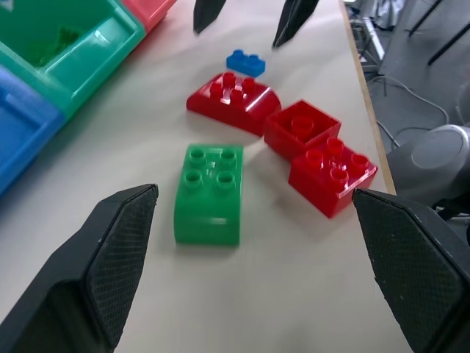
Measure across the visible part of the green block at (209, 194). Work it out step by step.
Real size ≈ 3.2 cm
Edges: (177, 193), (240, 195)
Size in the image = √((240 − 177)² + (195 − 193)²) = 63 px
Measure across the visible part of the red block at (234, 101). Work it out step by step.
Real size ≈ 3.4 cm
Edges: (227, 123), (243, 79)
Size in the image = √((243 − 227)² + (123 − 79)²) = 47 px
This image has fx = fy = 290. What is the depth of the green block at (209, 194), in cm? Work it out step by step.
Distance = focal length × real size / size in the image = 290 × 3.2 / 63 = 14.7 cm
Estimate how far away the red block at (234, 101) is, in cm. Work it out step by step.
Distance = focal length × real size / size in the image = 290 × 3.4 / 47 = 21.0 cm
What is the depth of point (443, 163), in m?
0.333
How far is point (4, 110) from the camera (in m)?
0.152
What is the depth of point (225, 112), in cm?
20.4
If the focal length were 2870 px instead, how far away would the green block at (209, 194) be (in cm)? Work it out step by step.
Distance = focal length × real size / size in the image = 2870 × 3.2 / 63 = 145.8 cm
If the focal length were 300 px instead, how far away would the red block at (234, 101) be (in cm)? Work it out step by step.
Distance = focal length × real size / size in the image = 300 × 3.4 / 47 = 21.7 cm
